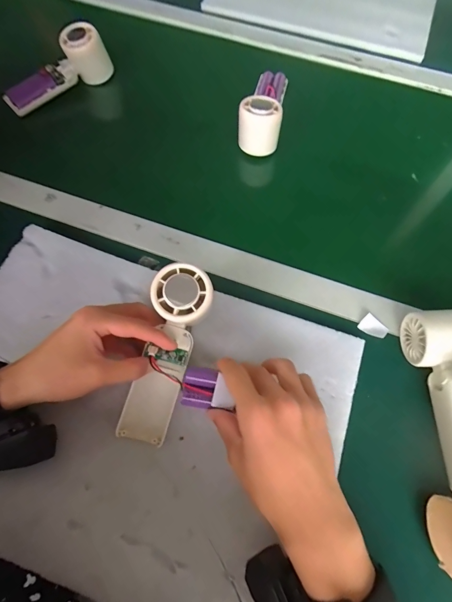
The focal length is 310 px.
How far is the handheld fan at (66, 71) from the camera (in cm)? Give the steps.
Opposite edges: (2, 97), (107, 51)
Physical size ≈ 17.5 cm
Size in pixels = sqrt((107 - 2)^2 + (97 - 51)^2) = 115 px
Distance = focal length * physical size / size in pixels = 310 * 17.5 / 115 = 47.2 cm
